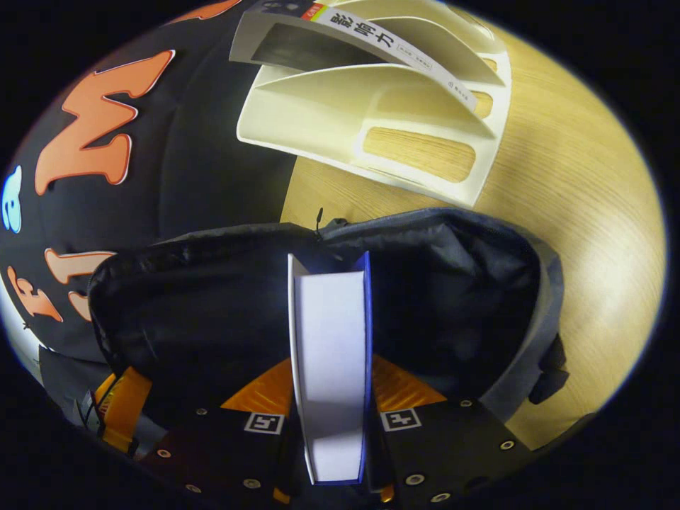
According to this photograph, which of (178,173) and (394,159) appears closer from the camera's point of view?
(394,159)

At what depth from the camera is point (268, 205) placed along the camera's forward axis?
0.557 metres

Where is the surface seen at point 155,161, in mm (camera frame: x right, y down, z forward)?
(-360, -217, 300)

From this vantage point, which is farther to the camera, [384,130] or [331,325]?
[384,130]

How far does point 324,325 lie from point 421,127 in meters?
0.265

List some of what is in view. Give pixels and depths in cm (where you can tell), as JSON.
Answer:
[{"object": "wooden table", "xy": [578, 234]}, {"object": "bookshelf", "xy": [323, 120], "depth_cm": 26.6}, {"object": "black schoolbag", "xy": [457, 283]}, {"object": "blue-covered book", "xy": [330, 333], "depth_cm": 9.7}]

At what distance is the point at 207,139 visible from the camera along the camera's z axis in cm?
34.7

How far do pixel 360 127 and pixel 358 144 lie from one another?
0.033 meters

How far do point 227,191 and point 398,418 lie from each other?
539mm

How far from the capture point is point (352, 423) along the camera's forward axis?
3.33 inches

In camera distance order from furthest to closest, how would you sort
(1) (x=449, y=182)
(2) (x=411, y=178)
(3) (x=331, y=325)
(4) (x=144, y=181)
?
1. (4) (x=144, y=181)
2. (2) (x=411, y=178)
3. (1) (x=449, y=182)
4. (3) (x=331, y=325)

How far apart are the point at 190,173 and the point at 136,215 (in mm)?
166

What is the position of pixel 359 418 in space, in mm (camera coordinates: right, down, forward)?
(12, 93, 85)

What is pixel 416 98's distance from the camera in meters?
0.205

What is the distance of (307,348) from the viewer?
0.095 m

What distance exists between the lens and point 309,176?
469 millimetres

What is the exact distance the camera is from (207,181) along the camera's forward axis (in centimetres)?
40.9

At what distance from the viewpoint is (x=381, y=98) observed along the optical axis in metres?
0.246
